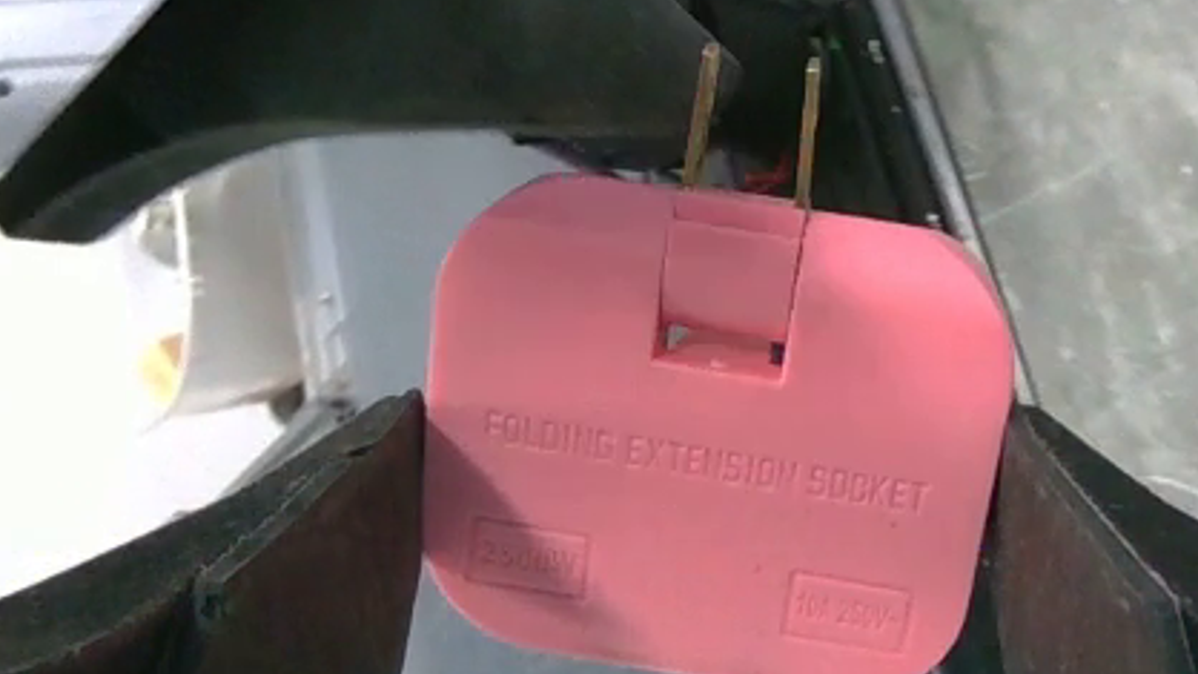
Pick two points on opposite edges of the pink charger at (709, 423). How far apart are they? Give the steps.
Actual size ≈ 5.6 cm
Edge pixels: (665, 669), (751, 195)
Size in pixels = √((751 - 665)² + (669 - 195)²) = 482 px
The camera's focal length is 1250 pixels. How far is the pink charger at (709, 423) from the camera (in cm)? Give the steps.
Distance from the camera = focal length · actual size / size in pixels = 1250 · 5.6 / 482 = 14.5 cm
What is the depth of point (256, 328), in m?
1.119
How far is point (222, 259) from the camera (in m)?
1.099
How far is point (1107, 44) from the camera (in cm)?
41.4
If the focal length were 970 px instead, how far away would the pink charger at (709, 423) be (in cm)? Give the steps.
Distance from the camera = focal length · actual size / size in pixels = 970 · 5.6 / 482 = 11.3 cm
